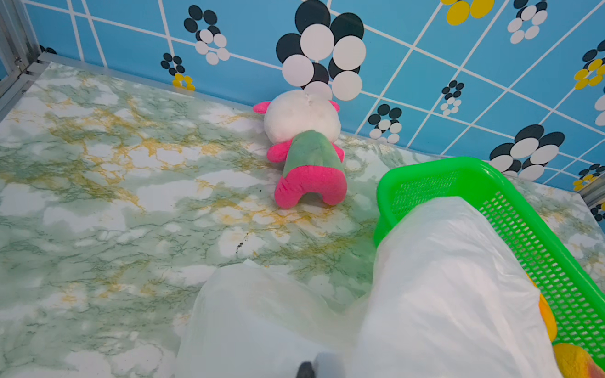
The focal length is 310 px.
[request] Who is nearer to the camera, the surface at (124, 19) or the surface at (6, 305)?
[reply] That's the surface at (6, 305).
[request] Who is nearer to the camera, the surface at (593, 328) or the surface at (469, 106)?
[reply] That's the surface at (593, 328).
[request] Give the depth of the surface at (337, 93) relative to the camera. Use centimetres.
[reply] That's 57.3cm.
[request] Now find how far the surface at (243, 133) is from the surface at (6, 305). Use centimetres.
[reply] Just about 34.5cm.
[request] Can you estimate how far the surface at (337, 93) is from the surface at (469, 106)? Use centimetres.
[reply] That's roughly 25.6cm.
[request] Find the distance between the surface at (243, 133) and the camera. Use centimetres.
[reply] About 51.9cm.
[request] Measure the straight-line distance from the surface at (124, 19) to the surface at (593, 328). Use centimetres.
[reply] That's roughly 78.6cm.
